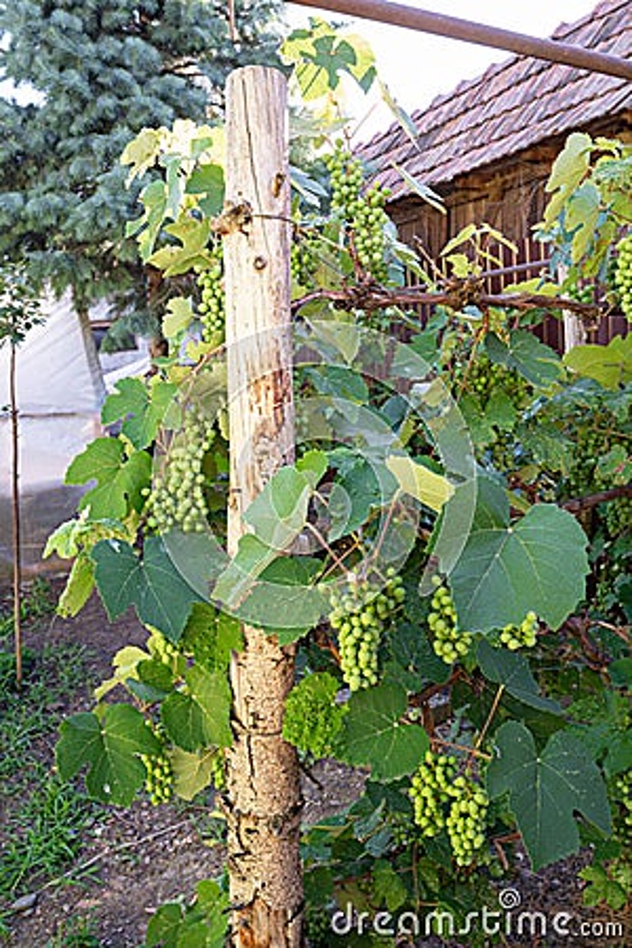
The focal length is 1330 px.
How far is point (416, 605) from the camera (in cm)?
146.6
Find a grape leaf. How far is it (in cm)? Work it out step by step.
Pixel: (548, 791)
Edge pixels: (508, 721), (578, 847)
Size in the image = sqrt((578 - 508)^2 + (847 - 721)^2) = 144 px
True size: about 15.5 cm
Depth = focal length * true size / size in the image = 1330 * 15.5 / 144 = 143.2 cm
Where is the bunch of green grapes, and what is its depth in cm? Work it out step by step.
Pixel: (359, 211)
Edge pixels: (338, 144), (384, 281)
Size in the image = sqrt((384 - 338)^2 + (281 - 144)^2) = 145 px
True size: about 16.9 cm
Depth = focal length * true size / size in the image = 1330 * 16.9 / 145 = 155.0 cm
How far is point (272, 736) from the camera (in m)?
1.52
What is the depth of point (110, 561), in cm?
143.0
